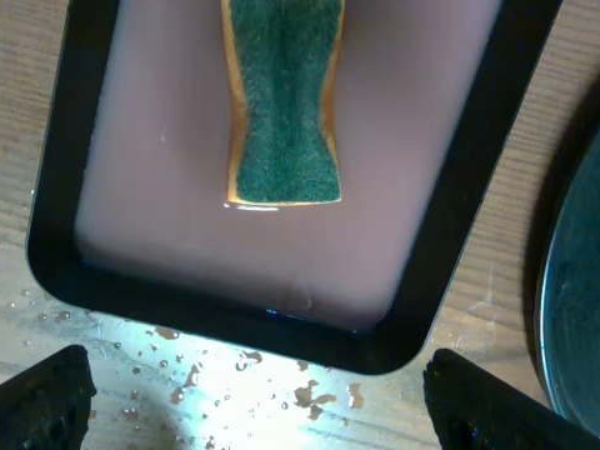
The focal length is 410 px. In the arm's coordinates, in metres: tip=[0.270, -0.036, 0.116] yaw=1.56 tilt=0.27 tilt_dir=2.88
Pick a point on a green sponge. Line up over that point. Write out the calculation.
Green sponge: pixel (283, 113)
Spot straight below the gripper: (241, 242)
Error right in the picture ≈ 0.017 m
Error up in the picture ≈ 0.065 m
Picture right, in the arm's axes = (cos(yaw), sin(yaw)) = (cos(1.56), sin(1.56)) = (0.011, 1.000)
Picture up, in the arm's axes = (-sin(yaw), cos(yaw)) = (-1.000, 0.011)
Move = error right × picture right + error up × picture up = 0.017 × (0.011, 1.000) + 0.065 × (-1.000, 0.011) = (-0.065, 0.018) m
Goal = tip + move = (0.270, -0.036) + (-0.065, 0.018) = (0.205, -0.018) m
Length of the move = √((-0.065)² + 0.018²) = 0.067 m
Lined up already (within 0.02 m)? 0.067 ≥ 0.02, so no
